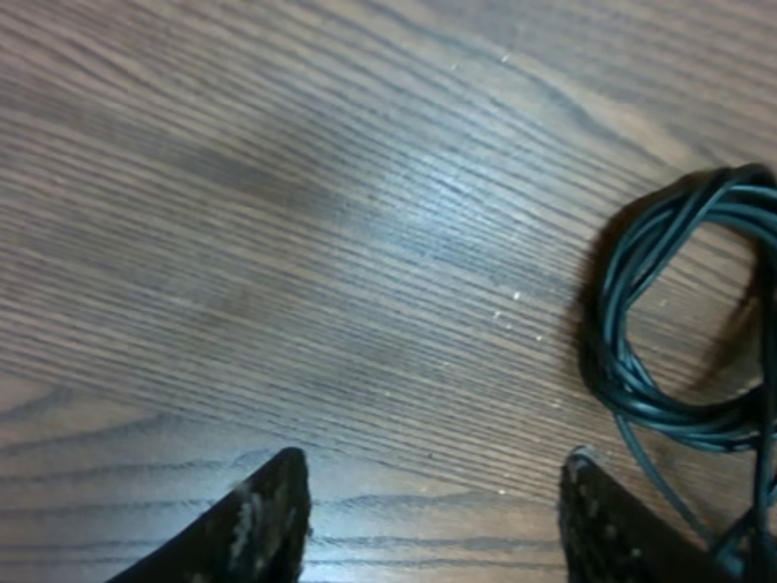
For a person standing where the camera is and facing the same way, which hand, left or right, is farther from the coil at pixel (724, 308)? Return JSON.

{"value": "left"}

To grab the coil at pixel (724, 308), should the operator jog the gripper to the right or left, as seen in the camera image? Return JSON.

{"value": "right"}

